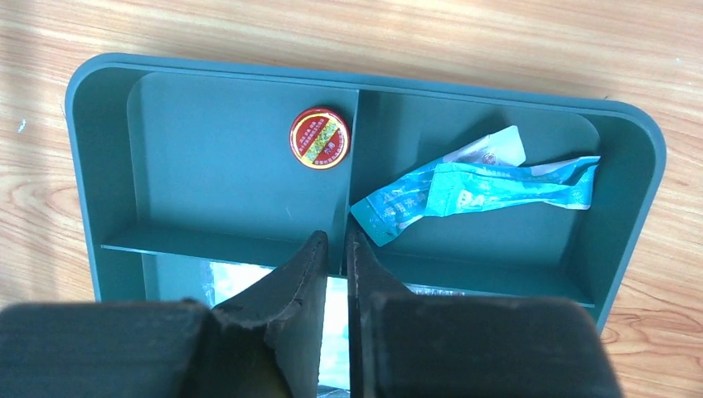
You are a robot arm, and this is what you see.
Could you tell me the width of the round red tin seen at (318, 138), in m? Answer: 0.024 m
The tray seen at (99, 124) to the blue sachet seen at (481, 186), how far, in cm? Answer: 15.5 cm
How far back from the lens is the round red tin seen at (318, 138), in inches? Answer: 5.6 in
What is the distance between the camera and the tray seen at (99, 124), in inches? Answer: 5.6 in
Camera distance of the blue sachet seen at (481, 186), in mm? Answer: 139 mm
